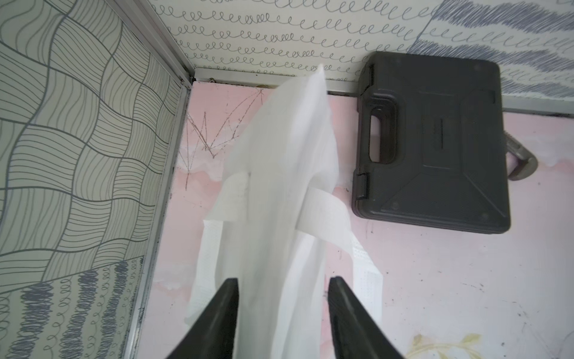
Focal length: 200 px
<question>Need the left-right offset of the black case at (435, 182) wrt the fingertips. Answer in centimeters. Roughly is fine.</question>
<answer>20 centimeters to the right.</answer>
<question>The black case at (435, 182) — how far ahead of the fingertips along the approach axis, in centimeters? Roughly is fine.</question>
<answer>17 centimeters.</answer>
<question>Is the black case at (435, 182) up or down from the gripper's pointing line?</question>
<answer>Down.</answer>
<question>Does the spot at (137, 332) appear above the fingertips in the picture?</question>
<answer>No.</answer>
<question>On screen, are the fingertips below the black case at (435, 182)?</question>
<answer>Yes.</answer>
